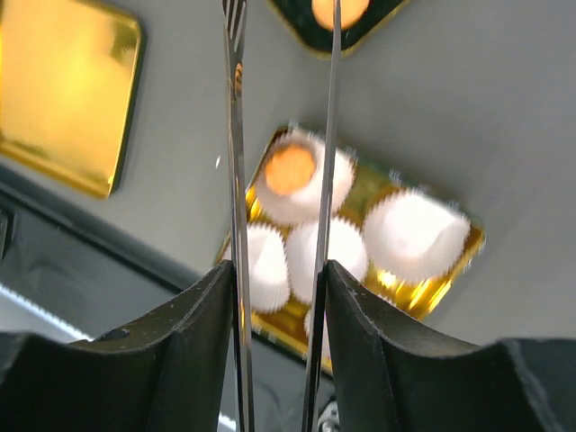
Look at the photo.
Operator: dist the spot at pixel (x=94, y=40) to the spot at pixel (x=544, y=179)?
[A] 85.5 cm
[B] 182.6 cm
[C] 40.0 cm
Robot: C
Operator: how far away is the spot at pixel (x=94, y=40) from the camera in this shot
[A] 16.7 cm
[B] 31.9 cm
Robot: B
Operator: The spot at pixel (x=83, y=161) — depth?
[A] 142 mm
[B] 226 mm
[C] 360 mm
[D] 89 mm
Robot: C
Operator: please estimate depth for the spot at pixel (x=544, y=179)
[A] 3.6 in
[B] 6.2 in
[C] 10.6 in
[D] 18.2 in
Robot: C
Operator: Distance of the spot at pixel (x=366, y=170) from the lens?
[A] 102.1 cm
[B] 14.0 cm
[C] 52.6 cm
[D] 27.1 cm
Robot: D
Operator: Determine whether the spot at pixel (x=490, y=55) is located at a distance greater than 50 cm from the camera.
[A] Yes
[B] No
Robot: B
